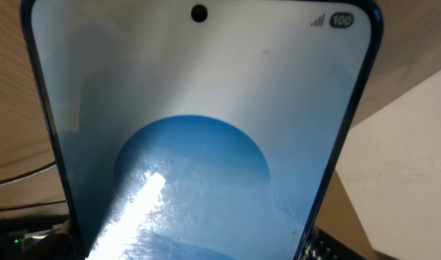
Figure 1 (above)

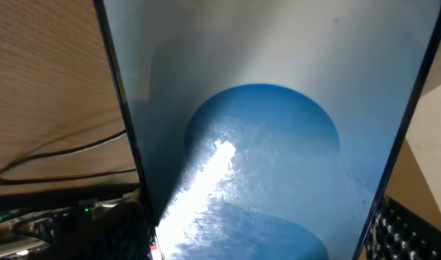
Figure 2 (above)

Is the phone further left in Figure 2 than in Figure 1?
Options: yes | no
no

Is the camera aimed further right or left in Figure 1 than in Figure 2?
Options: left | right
right

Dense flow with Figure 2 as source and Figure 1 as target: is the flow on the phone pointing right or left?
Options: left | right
left

